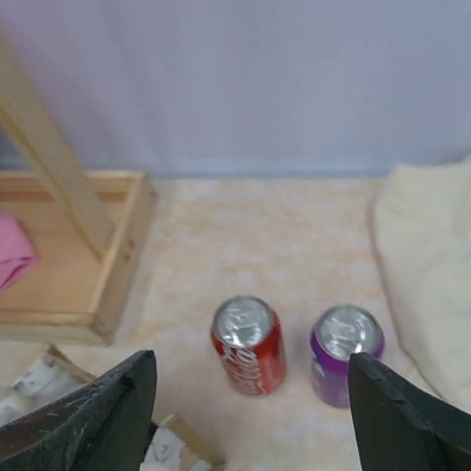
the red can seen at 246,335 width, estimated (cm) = 5.7
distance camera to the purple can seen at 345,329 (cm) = 40.2
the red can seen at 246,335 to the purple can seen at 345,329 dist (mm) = 85
